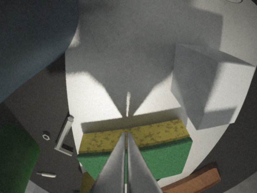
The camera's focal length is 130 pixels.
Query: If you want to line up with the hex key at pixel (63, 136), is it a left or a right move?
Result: Left
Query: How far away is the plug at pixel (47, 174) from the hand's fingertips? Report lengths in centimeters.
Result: Approx. 21.5 centimeters
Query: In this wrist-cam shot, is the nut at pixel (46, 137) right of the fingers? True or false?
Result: False
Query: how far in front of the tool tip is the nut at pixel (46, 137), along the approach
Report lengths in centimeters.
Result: Approx. 1.5 centimeters
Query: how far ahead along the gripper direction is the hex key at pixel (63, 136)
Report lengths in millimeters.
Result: Approx. 8 millimeters
